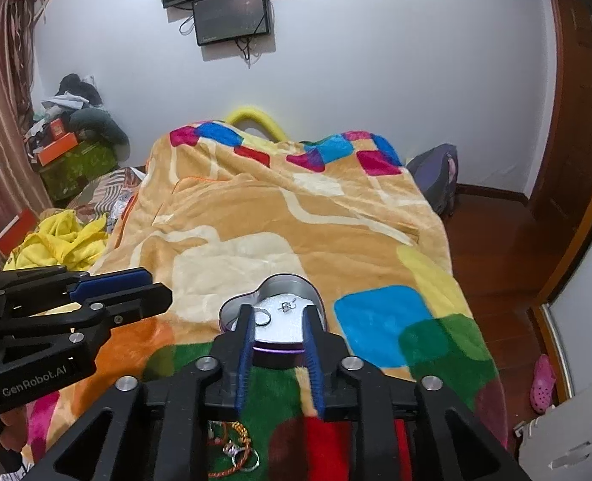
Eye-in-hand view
Check whether the distance from the camera to the spot at pixel 396,281 exceeds 5.2 inches.
1: Yes 2: No
Answer:
1
Estimate the distance from the camera to the spot at pixel 474,332.
1: 20.1 inches 2: 42.4 inches 3: 4.5 inches 4: 9.5 inches
Answer:
4
Which is the far one, the spot at pixel 203,425 or the spot at pixel 169,61?
1: the spot at pixel 203,425 2: the spot at pixel 169,61
Answer:
2
camera to the spot at pixel 235,447 distance pls
1: 22.8 inches 2: 6.0 inches 3: 44.4 inches 4: 11.7 inches
Answer:
2
